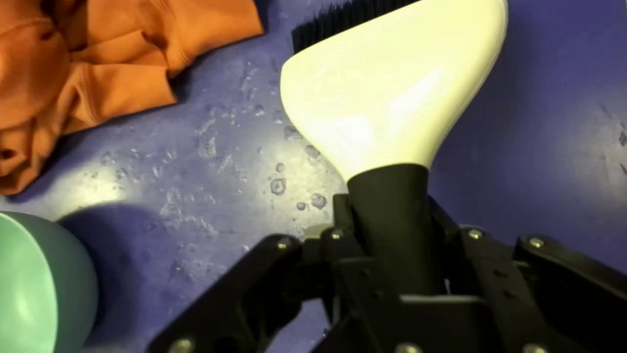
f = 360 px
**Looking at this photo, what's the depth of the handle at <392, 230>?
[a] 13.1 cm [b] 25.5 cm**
a

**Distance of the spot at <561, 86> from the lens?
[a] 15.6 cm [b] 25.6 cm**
b

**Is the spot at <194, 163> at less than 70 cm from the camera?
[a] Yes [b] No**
a

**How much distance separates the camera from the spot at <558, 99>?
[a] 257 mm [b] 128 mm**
a

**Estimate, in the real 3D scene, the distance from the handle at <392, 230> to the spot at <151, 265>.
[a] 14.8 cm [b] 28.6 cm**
b

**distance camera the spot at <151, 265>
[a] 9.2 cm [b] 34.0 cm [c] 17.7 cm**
b

